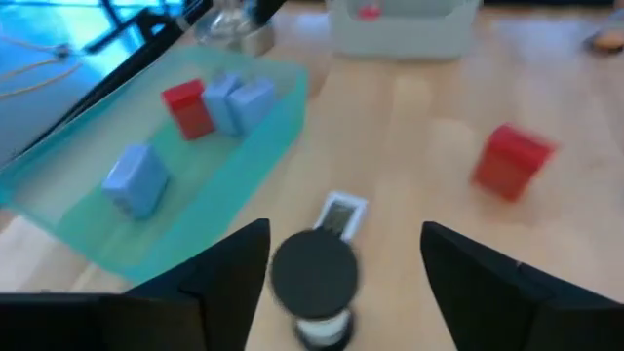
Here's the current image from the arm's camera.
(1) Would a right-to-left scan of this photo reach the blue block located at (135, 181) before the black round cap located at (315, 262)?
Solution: no
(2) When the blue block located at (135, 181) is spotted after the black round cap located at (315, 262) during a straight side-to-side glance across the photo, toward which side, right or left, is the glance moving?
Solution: left
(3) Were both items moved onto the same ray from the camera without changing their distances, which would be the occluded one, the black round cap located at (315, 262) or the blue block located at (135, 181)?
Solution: the blue block
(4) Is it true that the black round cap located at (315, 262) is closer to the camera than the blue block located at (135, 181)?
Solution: yes
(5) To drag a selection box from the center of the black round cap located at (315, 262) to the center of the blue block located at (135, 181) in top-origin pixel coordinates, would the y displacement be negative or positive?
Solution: negative
